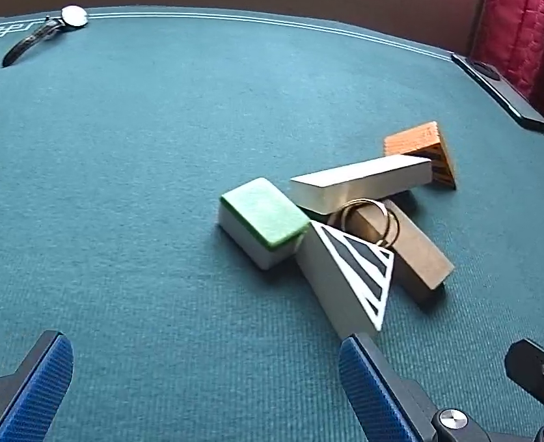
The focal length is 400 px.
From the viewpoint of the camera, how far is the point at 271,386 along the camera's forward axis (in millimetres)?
153

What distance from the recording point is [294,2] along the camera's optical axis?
0.606 m

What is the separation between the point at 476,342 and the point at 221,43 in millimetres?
336

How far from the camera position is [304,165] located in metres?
0.252

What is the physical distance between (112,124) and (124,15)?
0.234 m

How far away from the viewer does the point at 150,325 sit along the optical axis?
0.525 ft

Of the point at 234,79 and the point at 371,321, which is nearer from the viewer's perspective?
the point at 371,321

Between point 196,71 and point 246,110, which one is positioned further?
point 196,71

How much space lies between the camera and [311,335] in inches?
6.81

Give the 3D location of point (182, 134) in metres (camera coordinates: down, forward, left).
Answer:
(-0.057, 0.252, 0.057)

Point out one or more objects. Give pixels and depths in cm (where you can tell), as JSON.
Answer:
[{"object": "gold ring", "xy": [370, 223]}, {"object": "tan block", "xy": [421, 256], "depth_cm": 19.9}, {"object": "green table", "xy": [105, 209], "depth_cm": 19.8}, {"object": "striped white wedge", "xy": [353, 277], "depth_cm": 16.0}, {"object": "long white bar", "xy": [359, 181], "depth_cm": 20.8}, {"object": "green-topped block", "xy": [263, 223], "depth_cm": 18.4}]

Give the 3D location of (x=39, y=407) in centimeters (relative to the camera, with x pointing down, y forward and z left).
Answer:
(4.7, 7.9, 5.6)

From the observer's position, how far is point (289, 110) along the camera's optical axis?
0.968 feet

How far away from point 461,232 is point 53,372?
0.240 m

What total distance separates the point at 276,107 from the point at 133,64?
131 millimetres

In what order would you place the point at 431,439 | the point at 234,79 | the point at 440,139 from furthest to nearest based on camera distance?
the point at 234,79 > the point at 440,139 > the point at 431,439

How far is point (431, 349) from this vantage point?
0.588 feet

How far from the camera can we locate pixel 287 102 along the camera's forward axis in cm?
30.3
